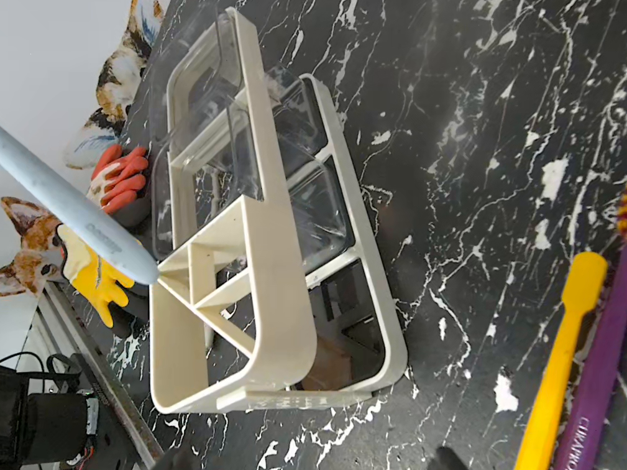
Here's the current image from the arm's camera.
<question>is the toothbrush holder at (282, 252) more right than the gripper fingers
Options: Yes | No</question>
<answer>No</answer>
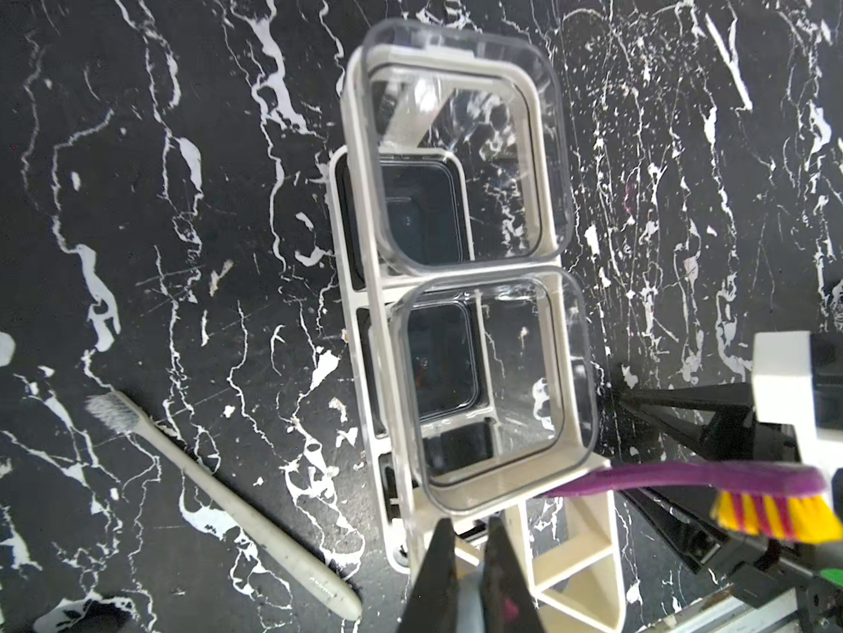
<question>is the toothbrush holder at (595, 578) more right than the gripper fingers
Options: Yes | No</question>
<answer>Yes</answer>
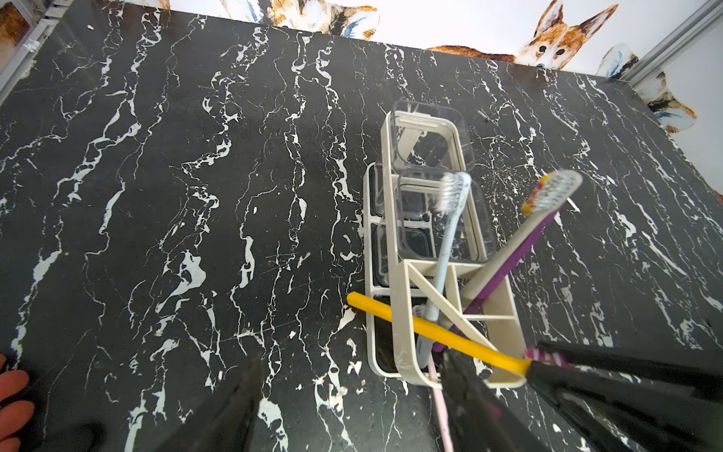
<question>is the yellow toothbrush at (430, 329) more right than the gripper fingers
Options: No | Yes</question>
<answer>Yes</answer>
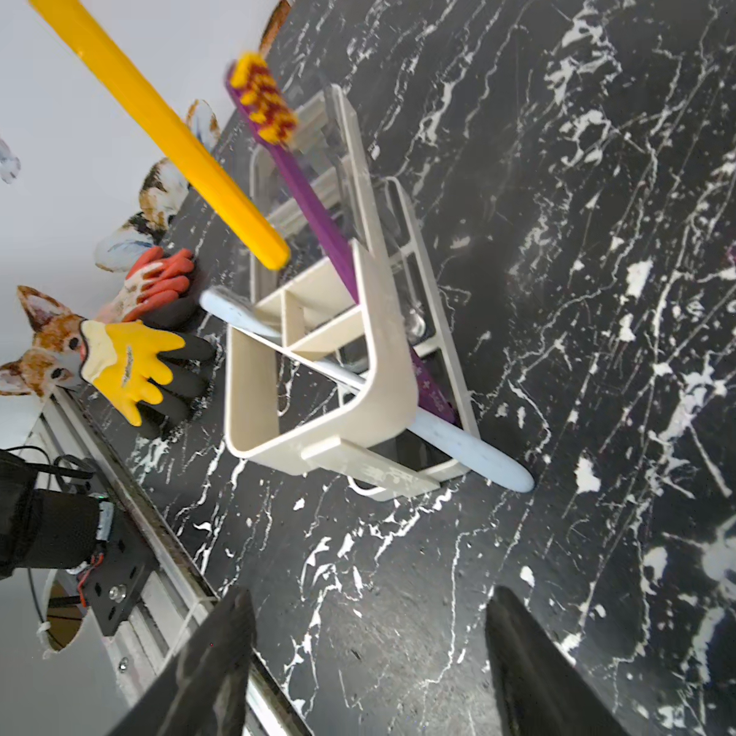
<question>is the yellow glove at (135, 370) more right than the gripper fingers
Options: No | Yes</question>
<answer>No</answer>
